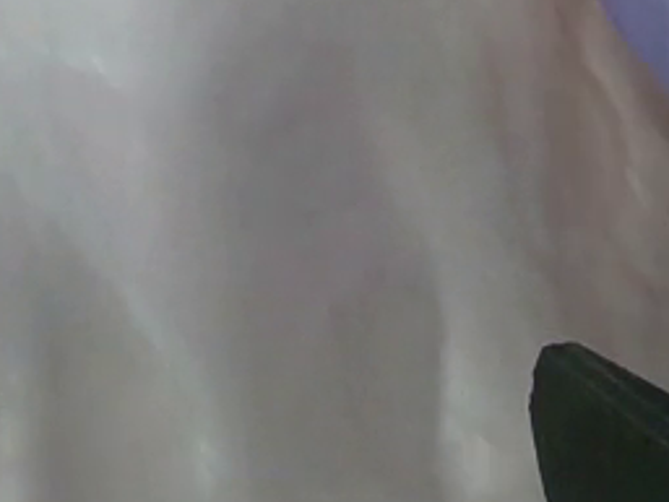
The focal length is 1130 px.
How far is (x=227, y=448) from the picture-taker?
0.174 metres

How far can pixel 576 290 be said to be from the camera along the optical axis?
0.183 m

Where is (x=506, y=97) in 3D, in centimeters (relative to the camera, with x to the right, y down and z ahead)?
(2.7, -2.5, 18.3)

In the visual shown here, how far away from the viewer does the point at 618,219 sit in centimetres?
18.6

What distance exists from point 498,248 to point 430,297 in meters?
0.013

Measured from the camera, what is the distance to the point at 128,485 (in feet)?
0.563

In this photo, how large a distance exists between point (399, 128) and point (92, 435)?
6.7 centimetres

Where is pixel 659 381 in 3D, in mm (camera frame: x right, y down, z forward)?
(51, 21, 186)

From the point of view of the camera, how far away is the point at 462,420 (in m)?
0.179

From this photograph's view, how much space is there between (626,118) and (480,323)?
0.137 ft

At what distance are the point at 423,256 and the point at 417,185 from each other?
0.011 metres

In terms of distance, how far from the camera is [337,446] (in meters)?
0.176

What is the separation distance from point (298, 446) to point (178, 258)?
34 millimetres

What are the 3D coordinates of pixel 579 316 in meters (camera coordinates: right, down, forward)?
(0.038, 0.010, 0.183)

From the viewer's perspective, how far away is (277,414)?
17.4cm

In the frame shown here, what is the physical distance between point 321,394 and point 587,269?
4.7cm

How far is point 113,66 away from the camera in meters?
0.170

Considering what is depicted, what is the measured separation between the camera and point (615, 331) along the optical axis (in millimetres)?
185
